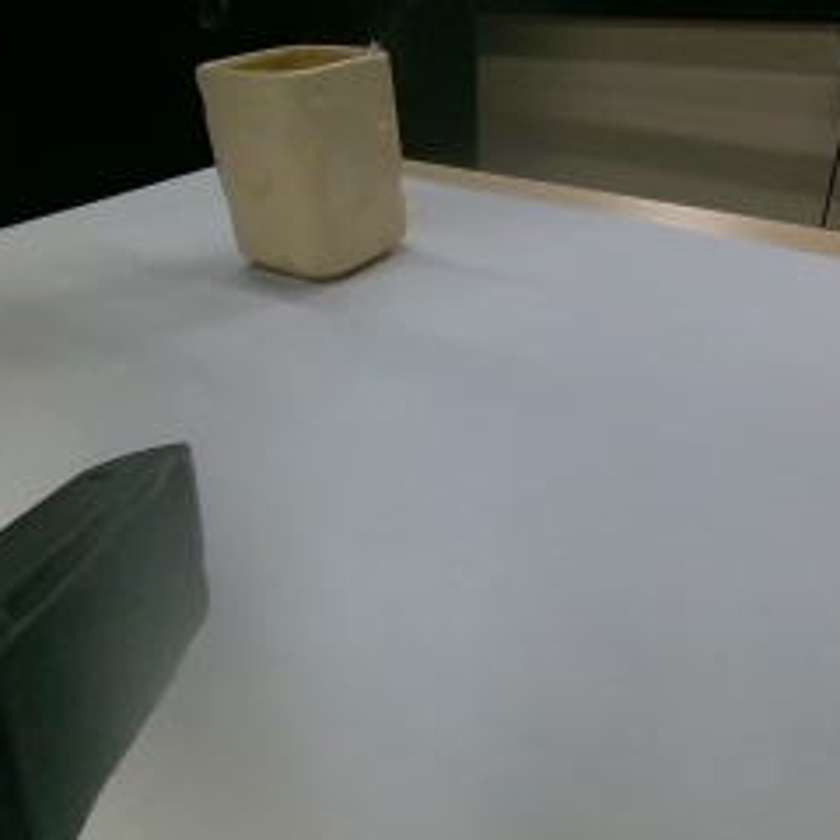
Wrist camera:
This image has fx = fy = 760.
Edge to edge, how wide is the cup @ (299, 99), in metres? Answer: Something like 0.096 metres.
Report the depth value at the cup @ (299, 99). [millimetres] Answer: It's 364 millimetres away.
